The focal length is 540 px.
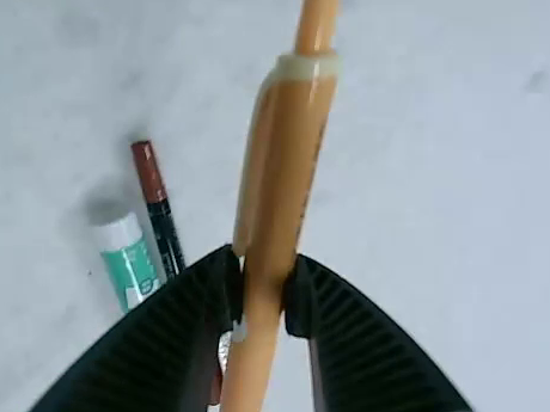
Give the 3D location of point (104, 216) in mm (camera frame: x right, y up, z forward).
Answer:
(-73, -5, 236)

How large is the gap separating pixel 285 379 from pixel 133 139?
15.0cm

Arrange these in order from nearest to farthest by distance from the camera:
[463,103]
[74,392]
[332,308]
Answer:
1. [74,392]
2. [332,308]
3. [463,103]

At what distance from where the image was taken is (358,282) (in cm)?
29.1

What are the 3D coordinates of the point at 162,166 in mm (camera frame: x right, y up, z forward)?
(-50, 17, 239)

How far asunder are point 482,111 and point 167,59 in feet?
0.557

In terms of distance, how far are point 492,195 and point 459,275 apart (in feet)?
0.165

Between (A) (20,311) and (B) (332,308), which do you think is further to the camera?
(A) (20,311)

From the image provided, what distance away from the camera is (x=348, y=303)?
11.7 cm

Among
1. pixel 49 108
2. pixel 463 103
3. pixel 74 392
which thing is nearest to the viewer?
pixel 74 392

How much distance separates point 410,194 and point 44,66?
7.28 inches

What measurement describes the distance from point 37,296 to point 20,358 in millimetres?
29

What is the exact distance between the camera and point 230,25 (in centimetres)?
23.3

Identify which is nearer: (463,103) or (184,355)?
(184,355)

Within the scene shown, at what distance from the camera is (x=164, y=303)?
0.115 metres

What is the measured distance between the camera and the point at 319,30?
0.371 feet

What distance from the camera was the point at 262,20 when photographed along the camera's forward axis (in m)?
0.237

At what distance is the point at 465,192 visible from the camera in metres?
0.301

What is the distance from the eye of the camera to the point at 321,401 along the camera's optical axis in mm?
95

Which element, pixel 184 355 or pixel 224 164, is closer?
pixel 184 355

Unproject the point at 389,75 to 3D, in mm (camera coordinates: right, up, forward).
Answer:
(57, 65, 266)

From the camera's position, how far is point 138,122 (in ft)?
0.757

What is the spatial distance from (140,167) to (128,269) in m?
0.044
